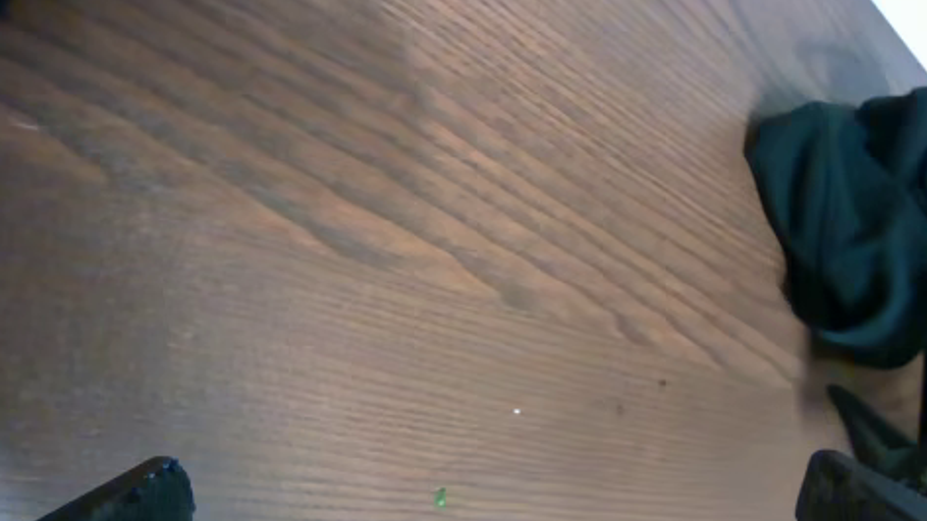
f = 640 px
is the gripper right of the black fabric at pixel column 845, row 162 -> no
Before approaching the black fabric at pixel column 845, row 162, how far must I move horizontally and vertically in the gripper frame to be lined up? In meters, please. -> right 0.253m, down 0.061m
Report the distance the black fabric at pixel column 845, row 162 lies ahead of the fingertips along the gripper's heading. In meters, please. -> approx. 0.358m
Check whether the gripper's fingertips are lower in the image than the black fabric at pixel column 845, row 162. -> yes
